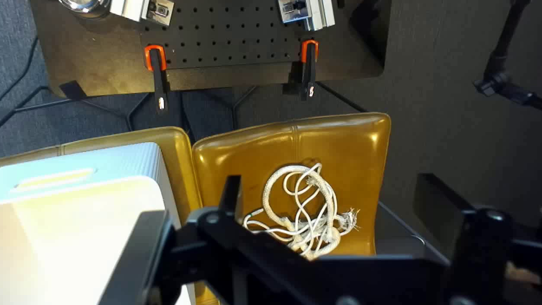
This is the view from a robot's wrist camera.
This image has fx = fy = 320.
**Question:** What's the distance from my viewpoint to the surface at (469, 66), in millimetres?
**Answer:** The camera sees the surface at (469, 66) at a depth of 1502 millimetres.

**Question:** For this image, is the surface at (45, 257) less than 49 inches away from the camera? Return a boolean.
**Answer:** true

